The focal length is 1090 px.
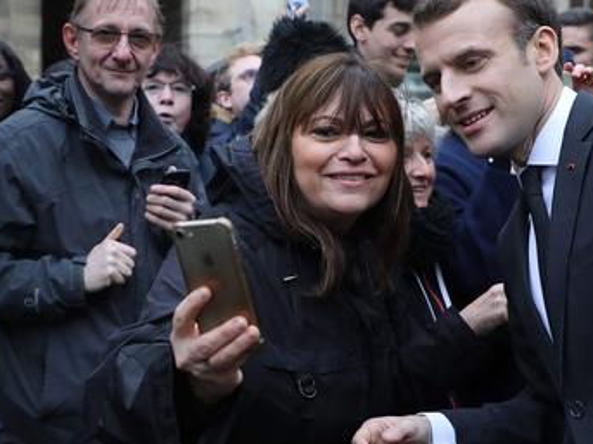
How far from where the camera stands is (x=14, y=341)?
311 cm

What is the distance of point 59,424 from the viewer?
2926 mm

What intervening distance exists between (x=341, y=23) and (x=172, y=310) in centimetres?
1713

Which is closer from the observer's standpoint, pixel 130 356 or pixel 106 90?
pixel 130 356

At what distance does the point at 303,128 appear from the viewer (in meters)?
2.33

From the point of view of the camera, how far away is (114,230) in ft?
9.72

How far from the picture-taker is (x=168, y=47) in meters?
4.75

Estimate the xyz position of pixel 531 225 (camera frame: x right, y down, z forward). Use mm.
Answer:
(464, 6, 2165)

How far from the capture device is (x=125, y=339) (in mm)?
2223

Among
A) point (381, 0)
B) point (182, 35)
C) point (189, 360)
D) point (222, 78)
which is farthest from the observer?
point (182, 35)

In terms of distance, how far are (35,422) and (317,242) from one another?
42.0 inches

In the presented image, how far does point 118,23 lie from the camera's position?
127 inches

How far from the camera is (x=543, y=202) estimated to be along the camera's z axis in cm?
207

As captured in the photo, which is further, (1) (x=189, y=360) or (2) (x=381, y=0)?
(2) (x=381, y=0)

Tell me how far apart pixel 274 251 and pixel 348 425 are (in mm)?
388

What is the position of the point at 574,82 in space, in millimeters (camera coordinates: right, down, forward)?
(739, -372, 2903)

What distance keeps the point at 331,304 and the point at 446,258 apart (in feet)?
1.64

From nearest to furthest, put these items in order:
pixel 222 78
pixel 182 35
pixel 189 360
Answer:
1. pixel 189 360
2. pixel 222 78
3. pixel 182 35

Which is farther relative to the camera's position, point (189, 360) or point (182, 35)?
point (182, 35)

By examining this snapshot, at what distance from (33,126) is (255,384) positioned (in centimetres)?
137

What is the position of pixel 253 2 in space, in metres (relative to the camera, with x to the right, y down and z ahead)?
(-0.69, -3.51, 17.29)

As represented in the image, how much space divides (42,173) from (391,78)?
157 centimetres

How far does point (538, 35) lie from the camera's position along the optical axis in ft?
7.05
